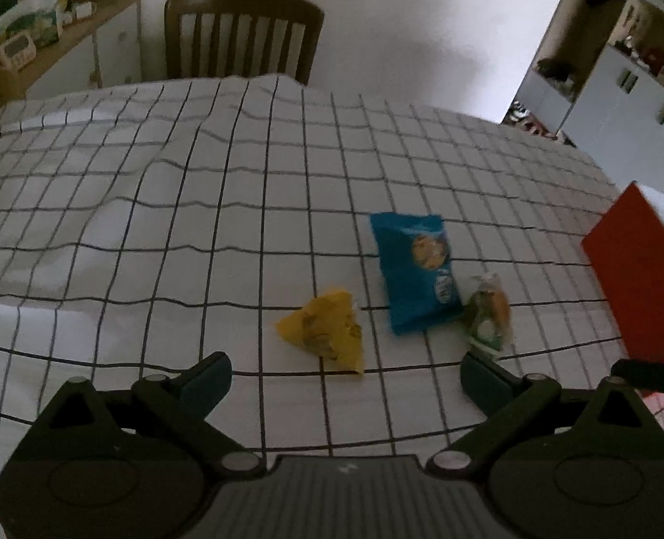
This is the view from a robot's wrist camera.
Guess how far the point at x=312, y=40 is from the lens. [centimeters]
78.1 cm
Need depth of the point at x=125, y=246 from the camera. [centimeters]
24.1 cm
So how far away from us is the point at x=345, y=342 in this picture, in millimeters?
203 mm
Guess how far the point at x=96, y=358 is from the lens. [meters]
0.187 m
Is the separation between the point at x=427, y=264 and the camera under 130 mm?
Nope
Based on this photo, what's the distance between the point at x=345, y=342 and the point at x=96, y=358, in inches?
6.2 in
